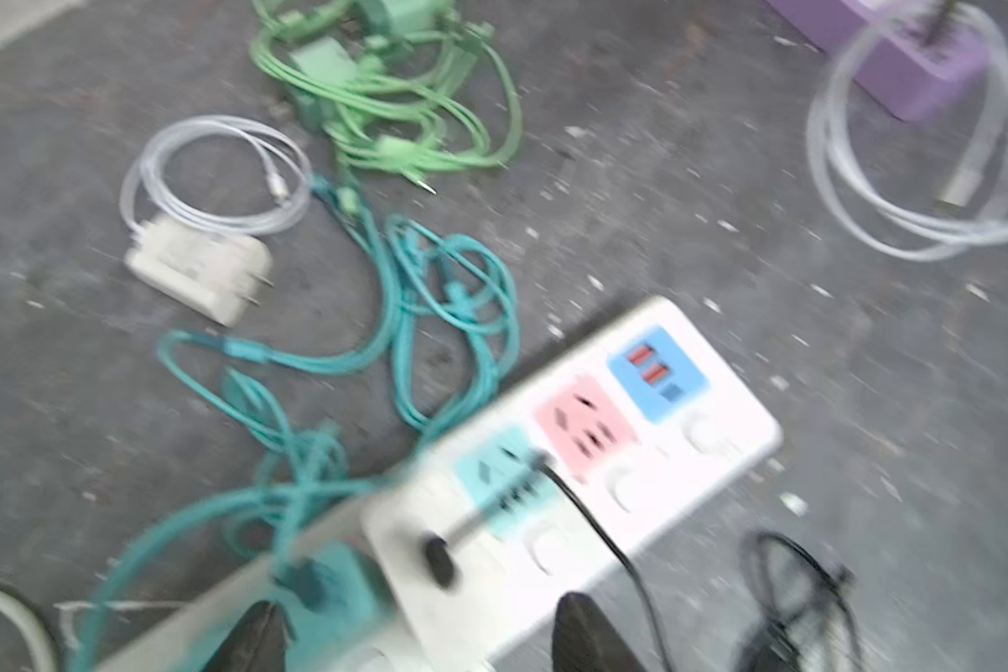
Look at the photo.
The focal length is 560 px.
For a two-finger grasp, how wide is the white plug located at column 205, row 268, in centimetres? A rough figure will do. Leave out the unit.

4

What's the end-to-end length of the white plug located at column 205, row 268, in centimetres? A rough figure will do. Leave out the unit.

7

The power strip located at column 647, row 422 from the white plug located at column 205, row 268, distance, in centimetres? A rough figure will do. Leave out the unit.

23

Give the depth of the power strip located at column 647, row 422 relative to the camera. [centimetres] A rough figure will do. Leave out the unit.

25

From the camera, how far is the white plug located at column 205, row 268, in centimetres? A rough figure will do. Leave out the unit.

30

